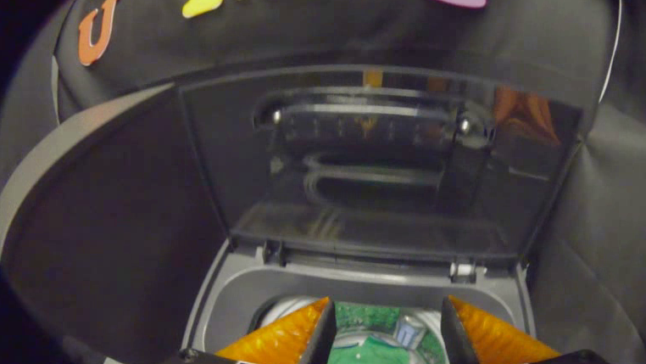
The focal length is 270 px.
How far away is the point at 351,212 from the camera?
0.880 ft

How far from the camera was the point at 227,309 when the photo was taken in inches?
11.53

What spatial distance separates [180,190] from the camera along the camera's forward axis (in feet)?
1.170

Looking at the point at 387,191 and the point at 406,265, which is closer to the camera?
the point at 387,191

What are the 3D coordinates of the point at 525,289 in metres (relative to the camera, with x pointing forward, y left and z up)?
(0.213, -0.211, -0.136)

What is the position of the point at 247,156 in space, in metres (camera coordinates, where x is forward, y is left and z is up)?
(0.263, 0.076, 0.029)

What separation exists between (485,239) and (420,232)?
0.070m

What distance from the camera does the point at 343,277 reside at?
0.953 ft

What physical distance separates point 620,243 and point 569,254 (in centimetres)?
15.7

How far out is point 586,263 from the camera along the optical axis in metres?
0.351

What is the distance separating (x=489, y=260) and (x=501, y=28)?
54.8 centimetres

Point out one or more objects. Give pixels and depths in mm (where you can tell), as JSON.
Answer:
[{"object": "grey top-loading washing machine", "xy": [236, 294], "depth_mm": 308}, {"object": "grey band", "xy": [66, 142]}, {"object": "drum", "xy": [439, 362]}]

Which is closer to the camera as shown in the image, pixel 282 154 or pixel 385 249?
pixel 282 154

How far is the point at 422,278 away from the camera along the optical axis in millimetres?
274

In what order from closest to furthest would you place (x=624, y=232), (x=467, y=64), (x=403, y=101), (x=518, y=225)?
(x=403, y=101) → (x=518, y=225) → (x=624, y=232) → (x=467, y=64)

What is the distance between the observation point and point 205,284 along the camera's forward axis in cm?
29.1

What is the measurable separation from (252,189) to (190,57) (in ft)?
1.745

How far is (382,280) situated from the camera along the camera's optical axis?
0.920ft
